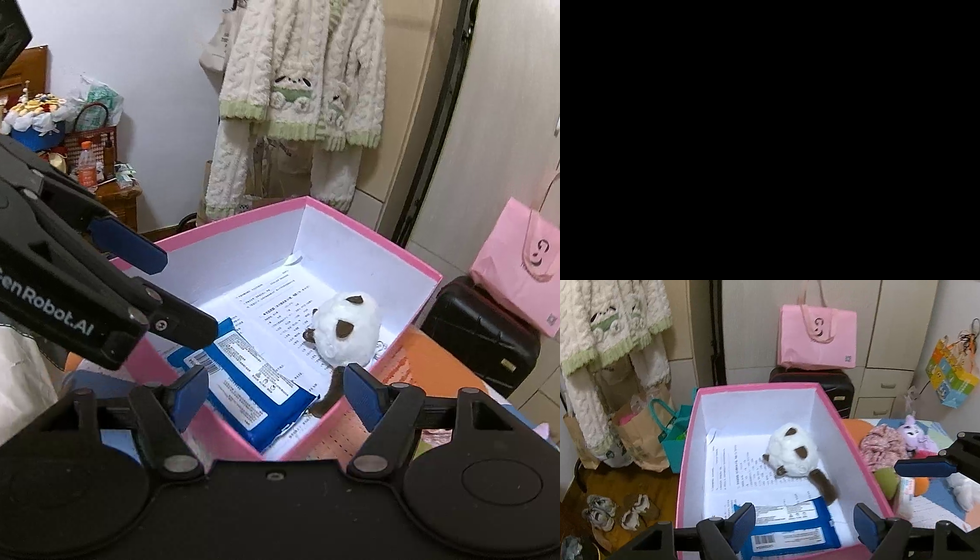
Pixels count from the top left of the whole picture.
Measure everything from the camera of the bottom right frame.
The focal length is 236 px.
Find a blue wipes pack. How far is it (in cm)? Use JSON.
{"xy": [791, 530], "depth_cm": 29.0}
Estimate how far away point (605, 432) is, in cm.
64.1
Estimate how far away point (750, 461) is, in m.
0.397
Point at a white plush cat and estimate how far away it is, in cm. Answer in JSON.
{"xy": [795, 455], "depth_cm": 34.2}
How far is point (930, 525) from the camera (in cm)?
33.2
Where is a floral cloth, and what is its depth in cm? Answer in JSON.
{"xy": [883, 447], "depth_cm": 40.4}
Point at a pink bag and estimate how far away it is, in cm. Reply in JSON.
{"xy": [817, 338], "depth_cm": 87.9}
